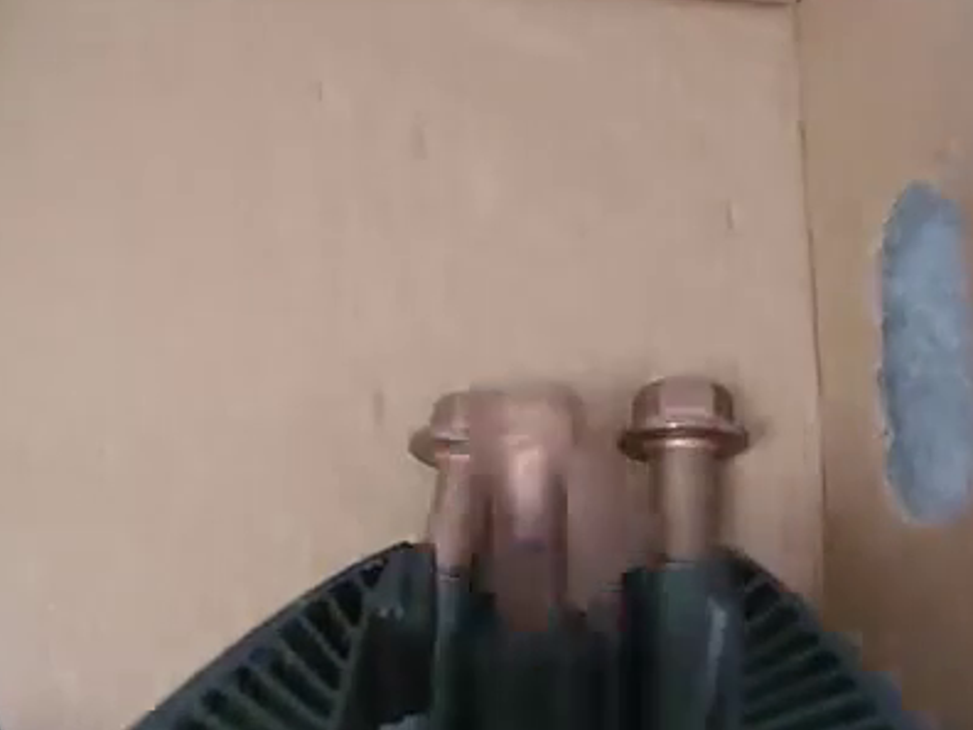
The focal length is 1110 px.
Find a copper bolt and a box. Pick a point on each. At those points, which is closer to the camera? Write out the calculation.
Copper bolt: at (686, 431), depth ≈ 17.5 cm
Box: at (168, 143), depth ≈ 20.1 cm
Comparison: 17.5 < 20.1
Answer: copper bolt
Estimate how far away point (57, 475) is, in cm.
17.8
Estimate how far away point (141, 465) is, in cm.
17.9
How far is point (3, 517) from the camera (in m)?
0.175
